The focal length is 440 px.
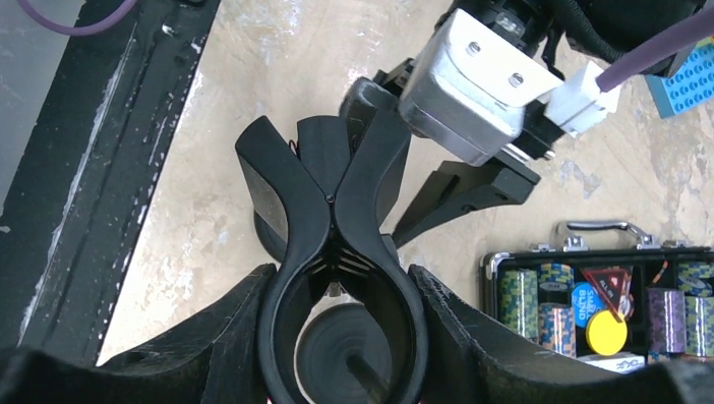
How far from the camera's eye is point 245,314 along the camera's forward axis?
0.098 metres

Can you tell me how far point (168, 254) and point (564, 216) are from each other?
0.432 meters

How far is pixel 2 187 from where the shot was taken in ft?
1.230

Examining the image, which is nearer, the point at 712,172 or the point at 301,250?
the point at 301,250

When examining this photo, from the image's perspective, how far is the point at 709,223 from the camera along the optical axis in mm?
564

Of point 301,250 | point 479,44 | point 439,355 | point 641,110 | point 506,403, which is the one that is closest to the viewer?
point 506,403

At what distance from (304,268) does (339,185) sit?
0.027m

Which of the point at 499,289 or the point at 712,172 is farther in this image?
the point at 712,172

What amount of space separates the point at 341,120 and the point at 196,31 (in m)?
0.357

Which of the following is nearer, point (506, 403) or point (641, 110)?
point (506, 403)

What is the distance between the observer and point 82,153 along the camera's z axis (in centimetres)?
39.3

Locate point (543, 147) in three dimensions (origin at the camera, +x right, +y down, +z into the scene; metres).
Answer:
(0.072, -0.021, 0.172)

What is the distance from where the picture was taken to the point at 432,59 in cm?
16.4

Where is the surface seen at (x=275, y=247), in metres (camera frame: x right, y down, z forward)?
(-0.081, 0.045, 0.432)

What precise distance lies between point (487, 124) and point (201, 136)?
331 millimetres

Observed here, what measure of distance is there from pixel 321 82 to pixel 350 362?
280 mm

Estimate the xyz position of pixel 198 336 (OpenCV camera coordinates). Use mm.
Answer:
(-30, 26, 82)

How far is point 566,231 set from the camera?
1.638 feet

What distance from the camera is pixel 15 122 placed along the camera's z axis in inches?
15.05

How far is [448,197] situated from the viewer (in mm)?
271

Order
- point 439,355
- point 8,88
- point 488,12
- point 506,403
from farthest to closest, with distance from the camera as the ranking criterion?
point 8,88, point 488,12, point 439,355, point 506,403

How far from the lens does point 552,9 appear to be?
230mm

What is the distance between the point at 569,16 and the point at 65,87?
0.406m
